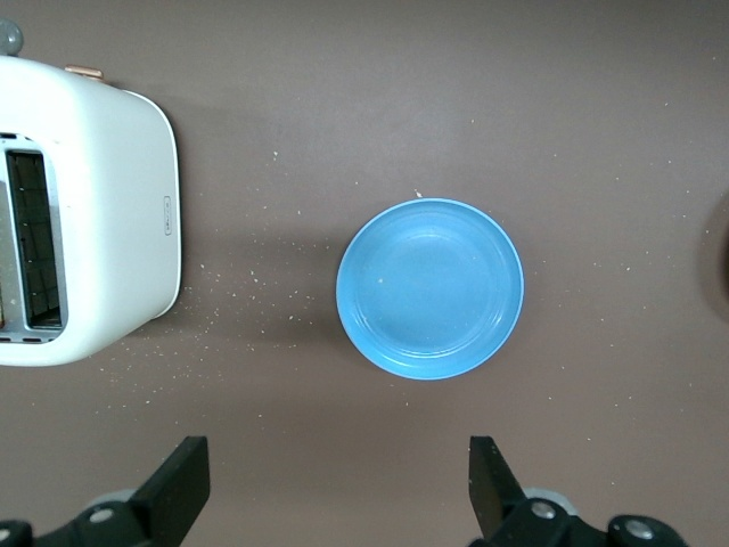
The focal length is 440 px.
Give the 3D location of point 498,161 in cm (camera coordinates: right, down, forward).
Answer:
(13.7, -12.4, 46.5)

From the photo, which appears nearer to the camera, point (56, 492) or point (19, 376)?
point (19, 376)

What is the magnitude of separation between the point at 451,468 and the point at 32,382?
0.507 metres

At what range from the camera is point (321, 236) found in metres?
0.478

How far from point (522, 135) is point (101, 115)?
1.260 feet

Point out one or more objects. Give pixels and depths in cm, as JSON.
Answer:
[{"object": "blue plate", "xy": [431, 287], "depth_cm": 48.5}]

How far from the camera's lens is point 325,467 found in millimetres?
541

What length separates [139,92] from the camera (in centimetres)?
44.0

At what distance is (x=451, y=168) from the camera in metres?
0.466

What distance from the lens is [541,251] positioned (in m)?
0.488

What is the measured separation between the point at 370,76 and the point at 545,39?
0.179 metres

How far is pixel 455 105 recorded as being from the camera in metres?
0.452

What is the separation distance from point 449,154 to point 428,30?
122 mm

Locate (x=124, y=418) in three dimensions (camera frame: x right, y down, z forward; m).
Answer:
(-0.289, 0.166, 0.519)

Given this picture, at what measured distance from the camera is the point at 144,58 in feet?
1.423

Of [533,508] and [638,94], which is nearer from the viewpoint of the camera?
[533,508]

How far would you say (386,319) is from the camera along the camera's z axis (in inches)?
19.35

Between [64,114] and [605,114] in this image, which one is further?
[605,114]
